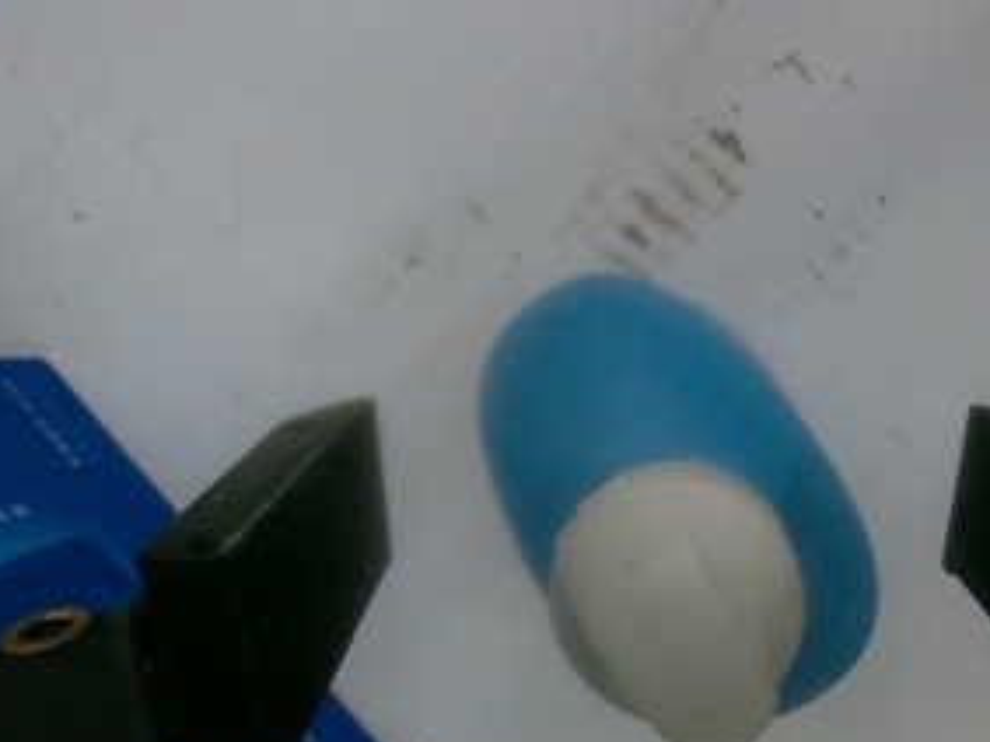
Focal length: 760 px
Q1. Check whether the width of the white cap at <676, 579> is under 50 mm.
A) No
B) Yes
A1. B) Yes

Q2. camera to the bottle at <676, 502> distance pls
A) 95 mm
B) 56 mm
C) 163 mm
D) 278 mm
A2. A) 95 mm

